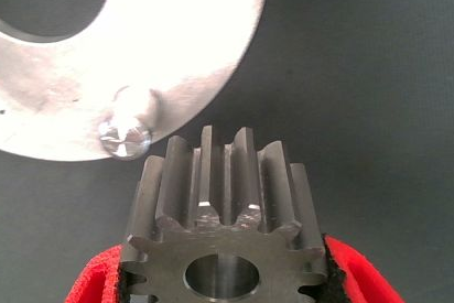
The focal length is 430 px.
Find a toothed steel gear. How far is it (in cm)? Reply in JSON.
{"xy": [222, 249], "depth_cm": 8.2}
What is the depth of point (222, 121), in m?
0.149
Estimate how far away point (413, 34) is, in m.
0.129
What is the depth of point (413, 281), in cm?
17.9
